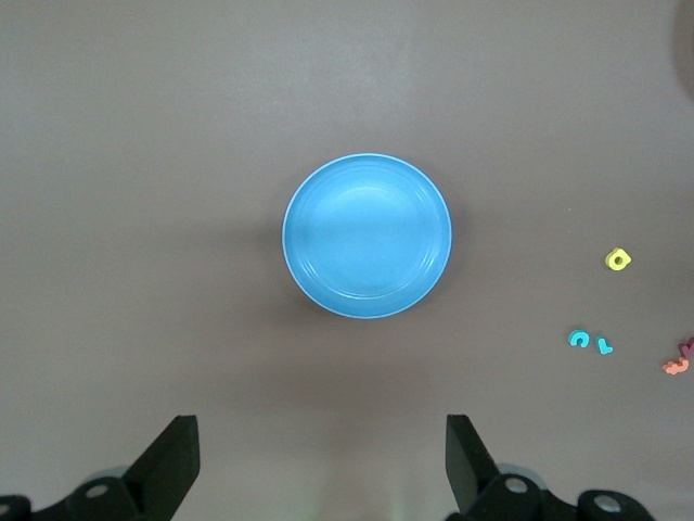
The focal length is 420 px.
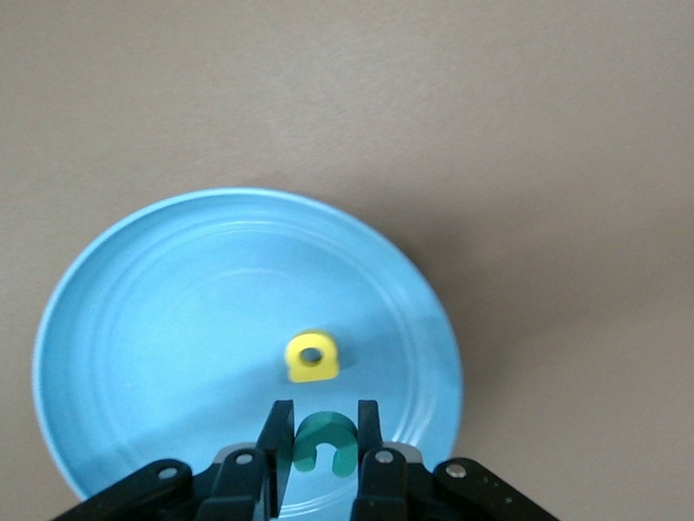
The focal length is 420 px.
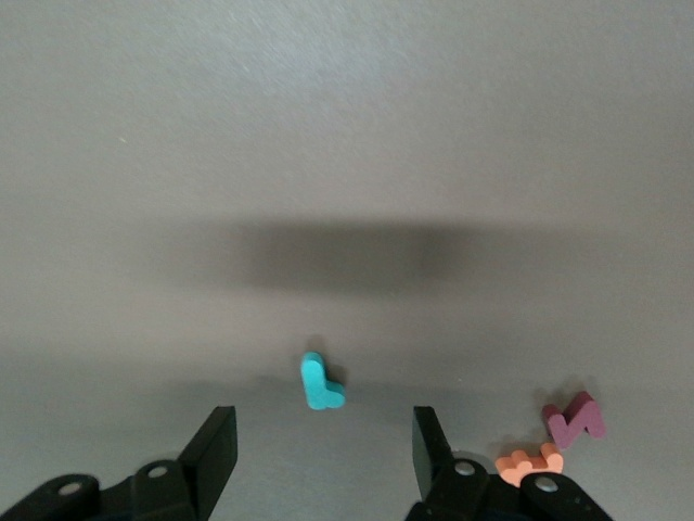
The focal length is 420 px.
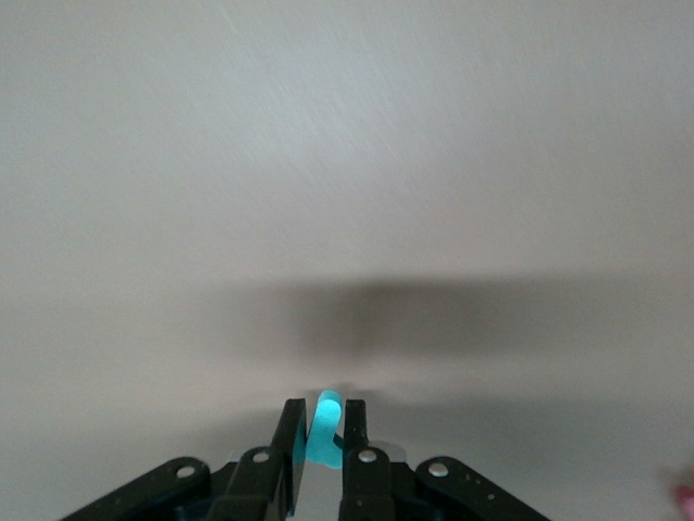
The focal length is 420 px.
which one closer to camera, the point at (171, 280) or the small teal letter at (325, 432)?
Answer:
the small teal letter at (325, 432)
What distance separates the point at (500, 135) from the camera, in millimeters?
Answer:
about 162 millimetres
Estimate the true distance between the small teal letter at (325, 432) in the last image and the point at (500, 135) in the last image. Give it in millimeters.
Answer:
about 130 millimetres
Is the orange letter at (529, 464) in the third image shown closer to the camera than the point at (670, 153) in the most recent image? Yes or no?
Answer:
no
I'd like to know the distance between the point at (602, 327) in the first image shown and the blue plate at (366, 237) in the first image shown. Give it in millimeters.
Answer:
about 345 millimetres
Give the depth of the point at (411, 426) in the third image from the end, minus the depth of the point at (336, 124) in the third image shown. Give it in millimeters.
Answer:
49 millimetres
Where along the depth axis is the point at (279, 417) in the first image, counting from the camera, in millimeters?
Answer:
about 584 millimetres
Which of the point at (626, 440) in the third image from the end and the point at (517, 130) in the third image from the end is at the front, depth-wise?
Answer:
the point at (517, 130) in the third image from the end
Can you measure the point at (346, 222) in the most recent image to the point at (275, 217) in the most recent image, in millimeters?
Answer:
about 29 millimetres
